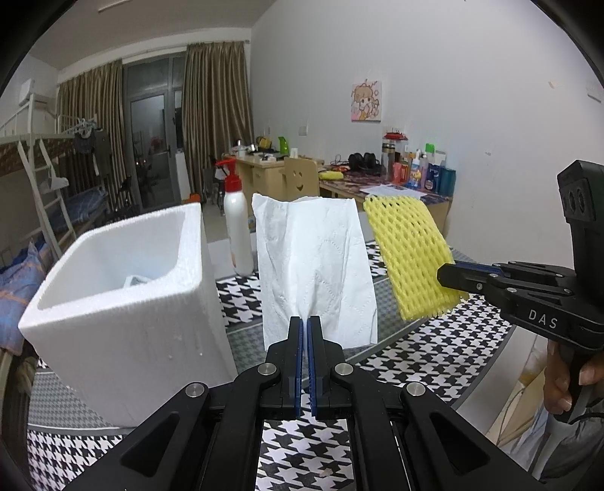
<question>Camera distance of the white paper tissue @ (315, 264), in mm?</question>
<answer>138 millimetres</answer>
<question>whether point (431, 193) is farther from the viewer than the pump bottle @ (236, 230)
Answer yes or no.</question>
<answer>yes</answer>
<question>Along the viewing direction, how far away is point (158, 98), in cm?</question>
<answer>237.0 centimetres</answer>
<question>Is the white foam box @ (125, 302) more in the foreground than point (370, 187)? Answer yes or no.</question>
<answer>yes</answer>
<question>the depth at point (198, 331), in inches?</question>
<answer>5.0 inches</answer>
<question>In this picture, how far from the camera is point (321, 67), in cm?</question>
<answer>148.4 centimetres</answer>
